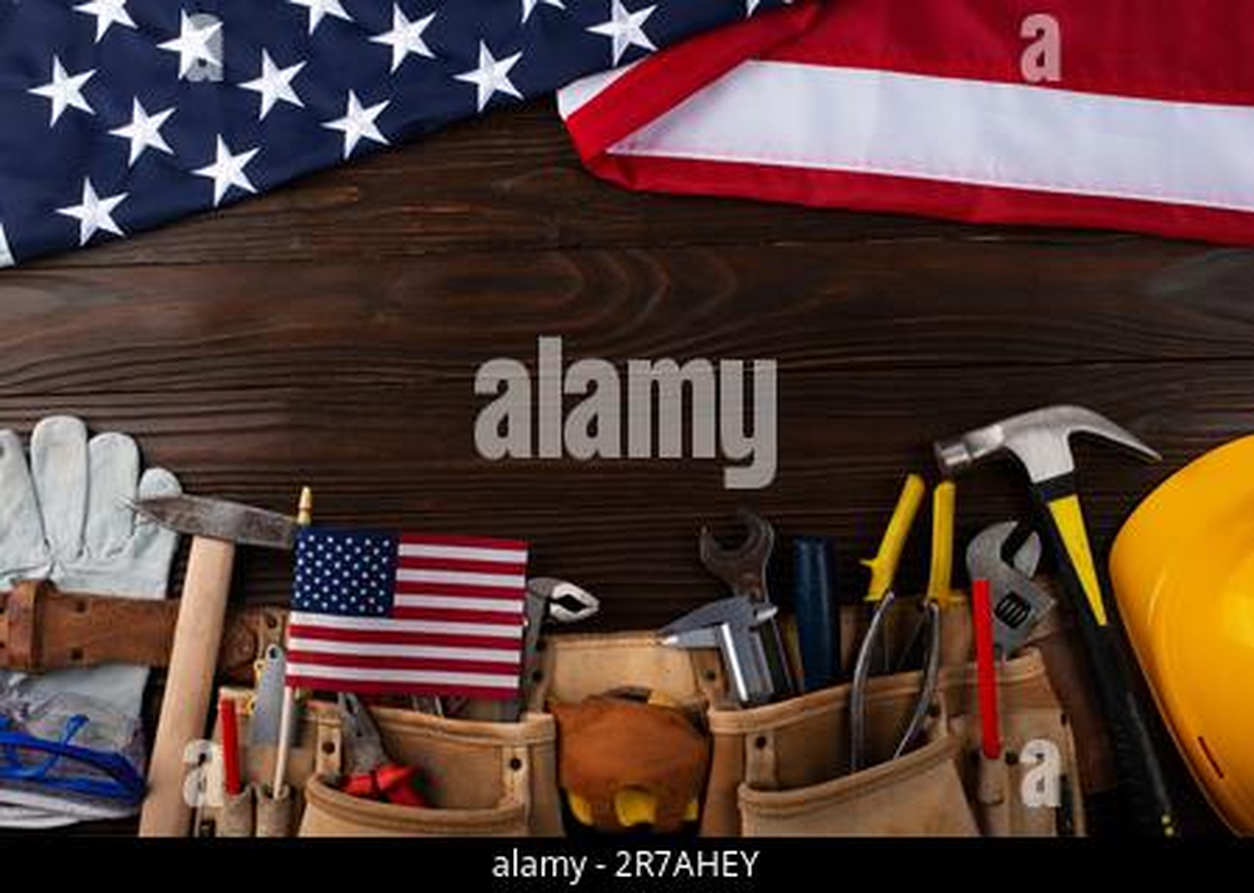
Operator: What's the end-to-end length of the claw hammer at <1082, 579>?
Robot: Roughly 0.3 metres.
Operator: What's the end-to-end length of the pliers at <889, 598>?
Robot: Roughly 0.2 metres.
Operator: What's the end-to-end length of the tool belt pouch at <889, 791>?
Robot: Roughly 0.2 metres.
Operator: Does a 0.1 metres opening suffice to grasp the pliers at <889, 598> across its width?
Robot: Yes.
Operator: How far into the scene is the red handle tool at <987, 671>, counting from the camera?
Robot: Roughly 1.3 metres.
